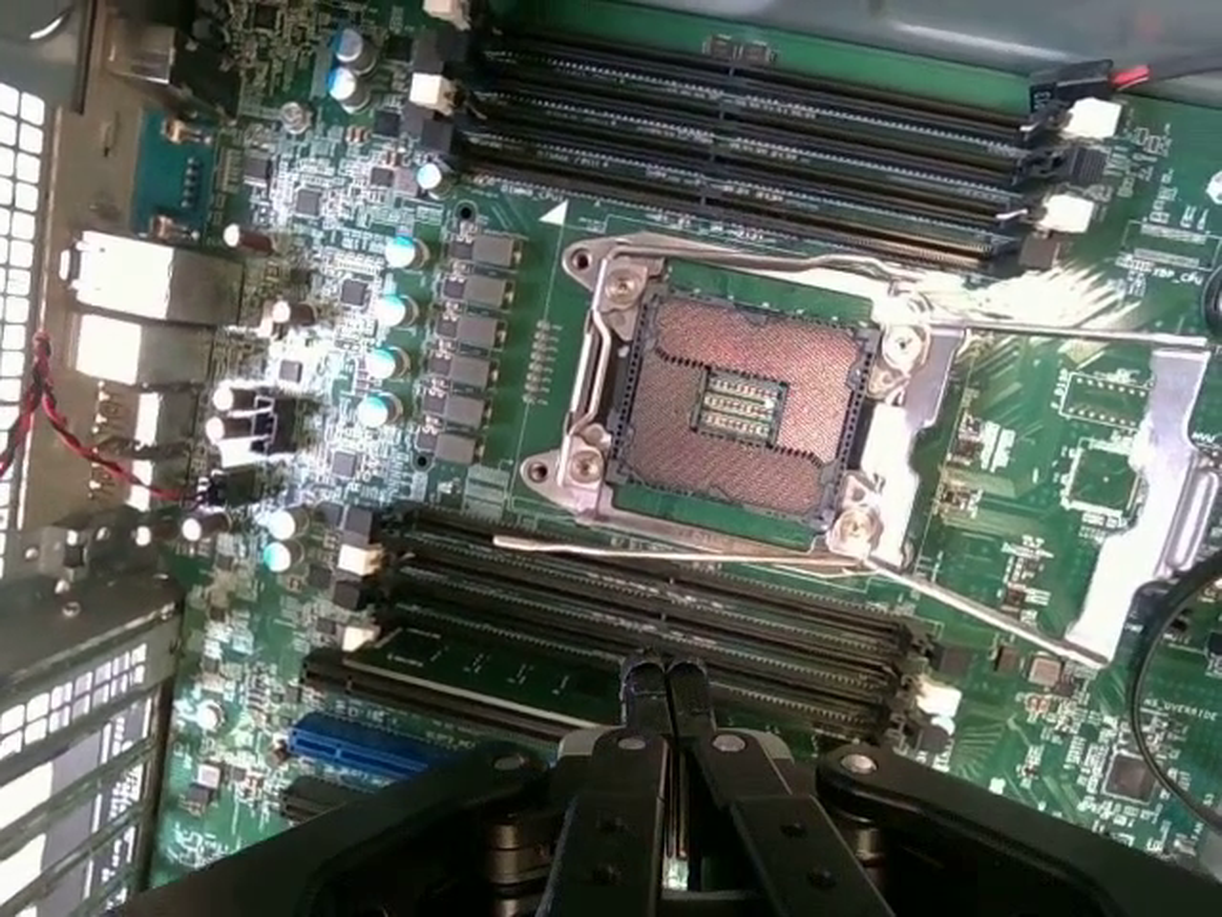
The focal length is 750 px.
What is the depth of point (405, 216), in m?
0.195
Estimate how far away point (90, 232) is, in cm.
17.5
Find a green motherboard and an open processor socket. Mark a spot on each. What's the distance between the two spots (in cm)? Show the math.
Green motherboard: pixel (1070, 478), depth ≈ 18.5 cm
Open processor socket: pixel (747, 402), depth ≈ 19.0 cm
Offset in the image plane ≈ 8.2 cm
Depth offset = 19.0 - 18.5 = 0.5 cm
Straight-line distance = √(offset in the image plane² + depth offset²) = √(8.2² + 0.5²) = 8.2 cm
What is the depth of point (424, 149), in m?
0.179
